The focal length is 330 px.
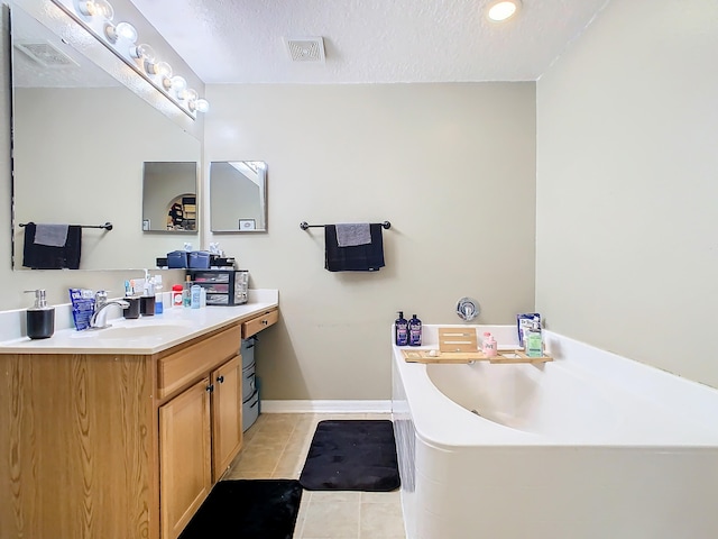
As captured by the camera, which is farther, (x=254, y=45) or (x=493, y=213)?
(x=493, y=213)

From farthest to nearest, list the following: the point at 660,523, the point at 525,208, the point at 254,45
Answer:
the point at 525,208 > the point at 254,45 > the point at 660,523

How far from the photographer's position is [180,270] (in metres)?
2.21

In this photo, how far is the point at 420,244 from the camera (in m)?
2.36

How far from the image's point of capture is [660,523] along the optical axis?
93cm

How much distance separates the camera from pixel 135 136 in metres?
1.76

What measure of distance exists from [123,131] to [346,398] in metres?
2.10

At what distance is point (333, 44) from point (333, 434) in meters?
2.37

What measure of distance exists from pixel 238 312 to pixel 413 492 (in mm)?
1243

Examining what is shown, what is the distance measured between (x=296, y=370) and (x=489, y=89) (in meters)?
2.43

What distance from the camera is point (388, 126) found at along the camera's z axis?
236cm

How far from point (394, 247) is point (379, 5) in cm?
137

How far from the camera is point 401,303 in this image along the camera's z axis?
2.37m

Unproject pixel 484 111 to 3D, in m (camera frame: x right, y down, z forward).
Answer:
(0.89, -1.12, 2.34)

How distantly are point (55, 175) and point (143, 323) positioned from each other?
0.71m

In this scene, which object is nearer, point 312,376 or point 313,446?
point 313,446

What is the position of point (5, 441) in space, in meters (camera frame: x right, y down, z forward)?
(-1.12, 0.55, 1.05)

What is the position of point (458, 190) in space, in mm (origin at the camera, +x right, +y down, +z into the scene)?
(706, -562, 2350)

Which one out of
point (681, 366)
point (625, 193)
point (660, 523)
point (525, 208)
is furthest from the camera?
point (525, 208)

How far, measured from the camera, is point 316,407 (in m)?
2.41

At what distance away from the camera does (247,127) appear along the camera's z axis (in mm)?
2389

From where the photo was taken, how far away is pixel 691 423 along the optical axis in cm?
111

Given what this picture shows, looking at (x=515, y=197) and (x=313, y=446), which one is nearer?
(x=313, y=446)
